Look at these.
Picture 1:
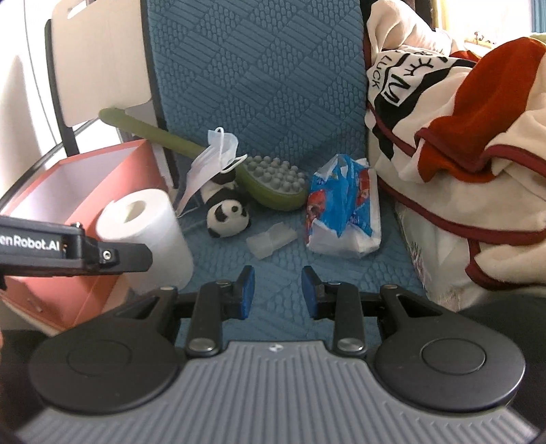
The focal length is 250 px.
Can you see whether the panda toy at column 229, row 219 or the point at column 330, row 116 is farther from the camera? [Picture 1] The point at column 330, row 116
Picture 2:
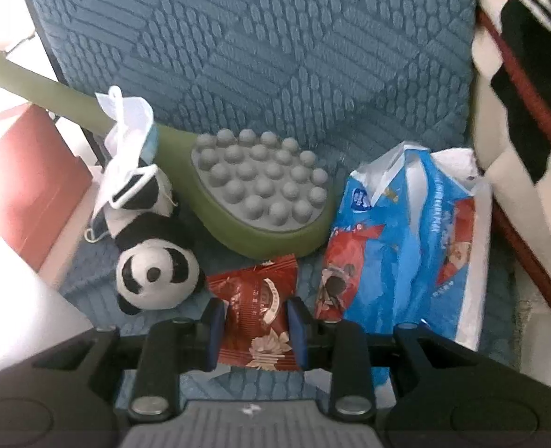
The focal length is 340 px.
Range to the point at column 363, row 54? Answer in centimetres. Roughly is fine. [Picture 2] 23 cm
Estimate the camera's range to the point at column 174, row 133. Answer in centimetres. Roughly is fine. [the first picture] 41 cm
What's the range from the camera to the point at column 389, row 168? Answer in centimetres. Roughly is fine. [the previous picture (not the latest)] 33 cm
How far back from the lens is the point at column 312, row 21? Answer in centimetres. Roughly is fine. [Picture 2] 22 cm
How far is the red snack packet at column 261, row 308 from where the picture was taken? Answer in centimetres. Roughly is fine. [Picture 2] 14 cm
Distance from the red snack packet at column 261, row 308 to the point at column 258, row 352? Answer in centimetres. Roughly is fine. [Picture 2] 2 cm
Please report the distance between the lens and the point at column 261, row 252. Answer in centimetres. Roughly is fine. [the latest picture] 22 cm
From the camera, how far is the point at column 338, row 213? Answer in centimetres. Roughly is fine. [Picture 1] 30 cm
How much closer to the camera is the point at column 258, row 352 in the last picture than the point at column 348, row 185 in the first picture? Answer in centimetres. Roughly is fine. 17 cm
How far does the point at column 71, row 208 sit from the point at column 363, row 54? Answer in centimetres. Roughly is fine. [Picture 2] 32 cm
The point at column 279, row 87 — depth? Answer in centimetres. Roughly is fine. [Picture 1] 38 cm
